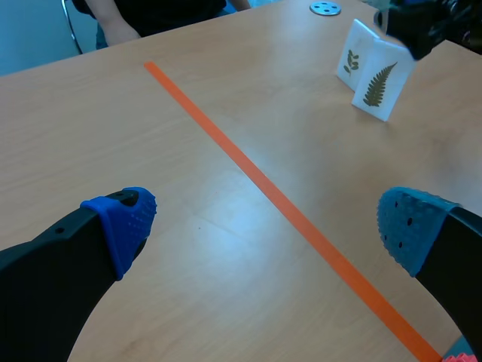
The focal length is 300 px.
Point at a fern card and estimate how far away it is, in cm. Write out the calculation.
Location: (390, 63)
Edge pixels: (364, 69), (402, 88)
Apparent size = sqrt((402 - 364)^2 + (88 - 69)^2) = 42 px
Physical size: about 6.3 cm
Depth = focal length * physical size / apparent size = 300 * 6.3 / 42 = 45.0 cm
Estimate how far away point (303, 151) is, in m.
0.415
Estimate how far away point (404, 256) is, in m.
0.096
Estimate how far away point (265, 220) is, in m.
0.346
